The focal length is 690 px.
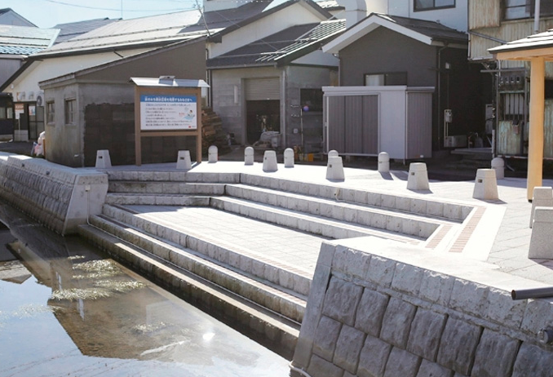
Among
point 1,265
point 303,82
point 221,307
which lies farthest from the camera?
point 303,82

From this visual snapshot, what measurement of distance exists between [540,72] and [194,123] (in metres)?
12.3

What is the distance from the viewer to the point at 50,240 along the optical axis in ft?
56.4

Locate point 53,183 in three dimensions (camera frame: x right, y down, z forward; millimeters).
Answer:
(-6206, -148, 19391)

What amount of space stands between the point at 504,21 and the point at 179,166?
10565 millimetres

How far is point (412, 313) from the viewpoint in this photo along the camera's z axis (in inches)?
253

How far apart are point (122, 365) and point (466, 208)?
5915 mm

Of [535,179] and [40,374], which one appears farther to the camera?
[535,179]

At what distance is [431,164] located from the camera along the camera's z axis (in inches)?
870

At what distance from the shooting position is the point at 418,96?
2190cm

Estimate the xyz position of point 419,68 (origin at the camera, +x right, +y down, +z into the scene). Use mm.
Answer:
(4924, -4139, 23465)

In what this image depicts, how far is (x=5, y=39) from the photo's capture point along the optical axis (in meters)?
42.9

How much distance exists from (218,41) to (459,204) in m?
20.7

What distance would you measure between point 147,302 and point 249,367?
11.4ft

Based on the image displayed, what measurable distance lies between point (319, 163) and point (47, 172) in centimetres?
866

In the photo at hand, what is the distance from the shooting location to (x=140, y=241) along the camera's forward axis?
46.5 ft

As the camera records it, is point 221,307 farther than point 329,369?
Yes

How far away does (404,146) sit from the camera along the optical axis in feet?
70.2

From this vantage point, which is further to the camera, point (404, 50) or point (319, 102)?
point (319, 102)

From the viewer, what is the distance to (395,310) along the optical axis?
21.8 feet

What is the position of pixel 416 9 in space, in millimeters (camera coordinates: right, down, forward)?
(5546, -7099, 27050)

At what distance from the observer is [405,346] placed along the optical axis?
6429mm

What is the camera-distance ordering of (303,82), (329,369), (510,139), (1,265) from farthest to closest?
1. (303,82)
2. (510,139)
3. (1,265)
4. (329,369)
